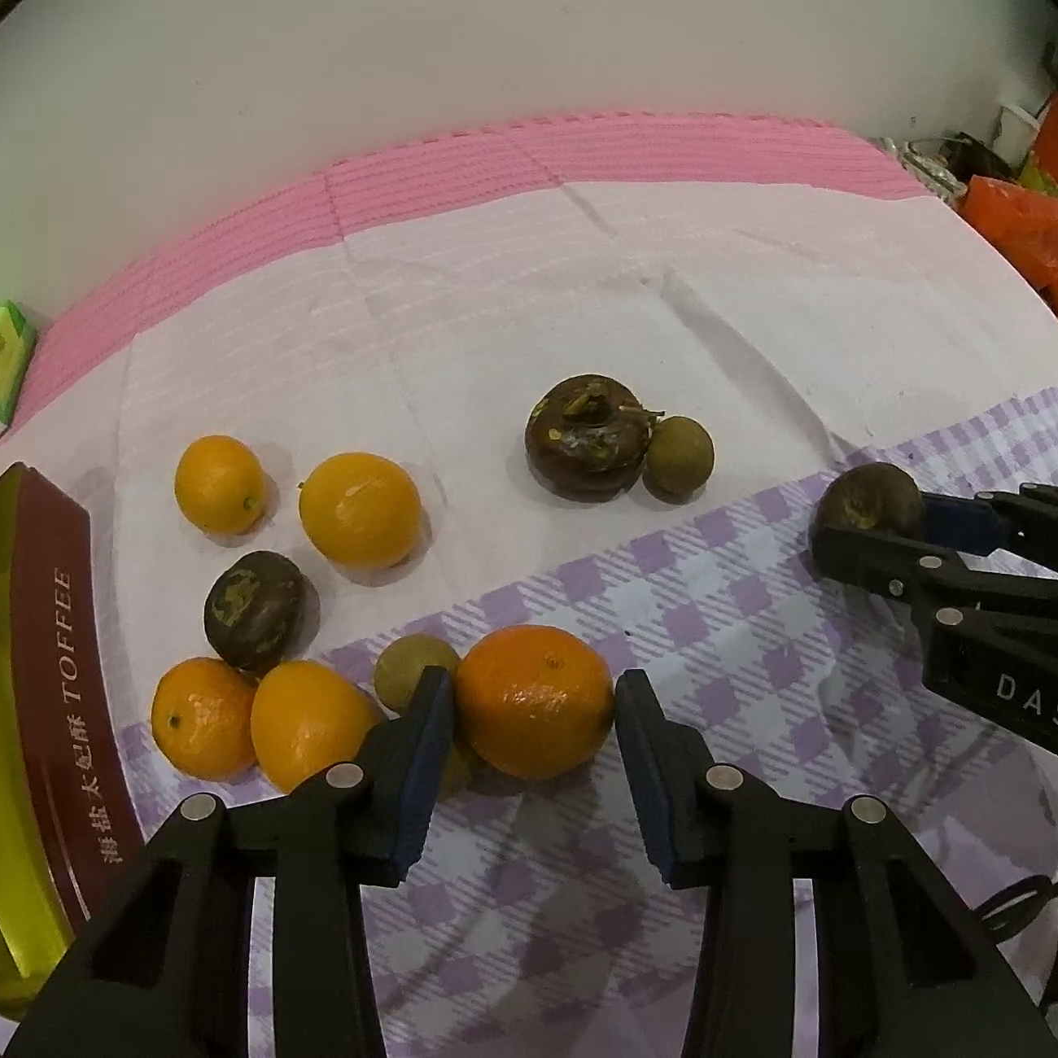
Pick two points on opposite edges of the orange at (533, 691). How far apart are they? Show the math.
Real size ≈ 3.8 cm
Edge pixels: (529, 625), (540, 779)
Apparent size = √((540 - 529)² + (779 - 625)²) = 154 px
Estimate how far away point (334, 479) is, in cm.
13.8
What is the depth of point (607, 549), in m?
0.16
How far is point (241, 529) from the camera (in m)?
0.16
